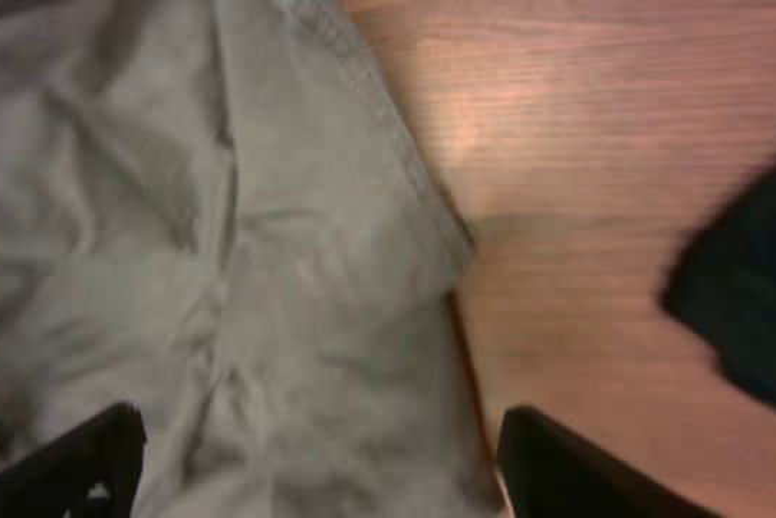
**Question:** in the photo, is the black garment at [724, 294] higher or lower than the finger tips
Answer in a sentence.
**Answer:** In the photo, the black garment at [724, 294] appears higher than the finger tips.

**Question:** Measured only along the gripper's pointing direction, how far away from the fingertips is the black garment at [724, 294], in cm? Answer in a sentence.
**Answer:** For the fingertips to be even with the black garment at [724, 294], the arm must advance 9.3 centimetres.

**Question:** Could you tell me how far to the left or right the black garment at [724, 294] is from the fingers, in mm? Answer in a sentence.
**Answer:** Lining my fingers up with the black garment at [724, 294] takes a sideways move of 163 millimetres right.

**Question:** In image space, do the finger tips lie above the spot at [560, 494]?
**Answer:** Yes.

